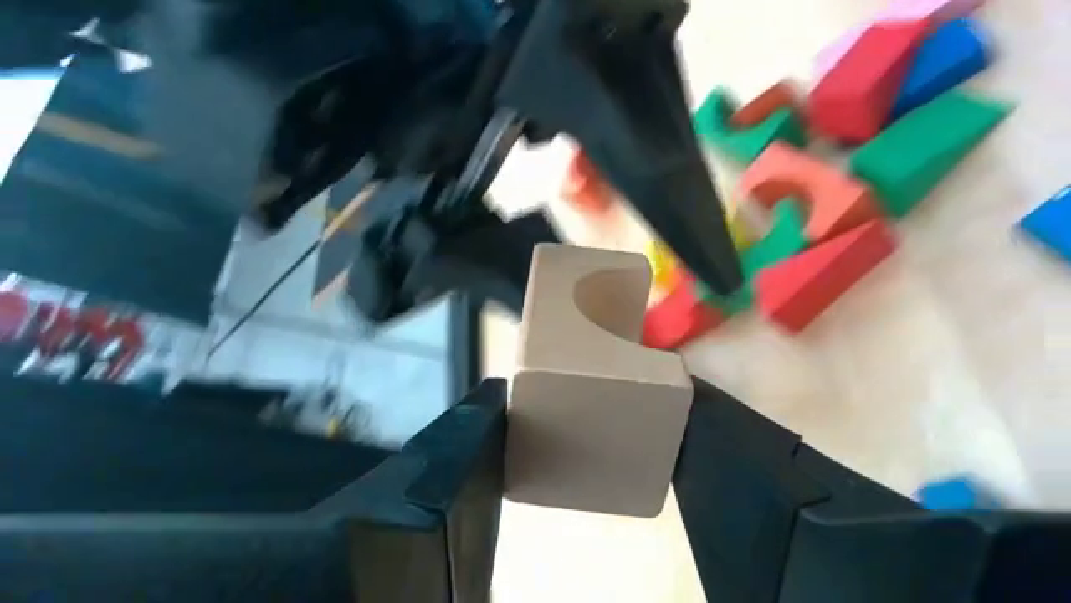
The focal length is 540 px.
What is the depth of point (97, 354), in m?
3.18
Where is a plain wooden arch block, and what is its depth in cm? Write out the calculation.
Pixel: (599, 396)
Endpoints: (517, 371), (691, 392)
Size in the image = sqrt((691 - 517)^2 + (392 - 371)^2) = 175 px
Physical size: about 2.8 cm
Depth = focal length * physical size / size in the image = 540 * 2.8 / 175 = 8.6 cm
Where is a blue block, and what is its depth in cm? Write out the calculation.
Pixel: (954, 52)
Endpoints: (922, 45), (947, 89)
Size in the image = sqrt((947 - 922)^2 + (89 - 45)^2) = 51 px
Physical size: about 2.4 cm
Depth = focal length * physical size / size in the image = 540 * 2.4 / 51 = 25.4 cm
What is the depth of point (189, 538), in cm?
3.6
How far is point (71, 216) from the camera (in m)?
3.16
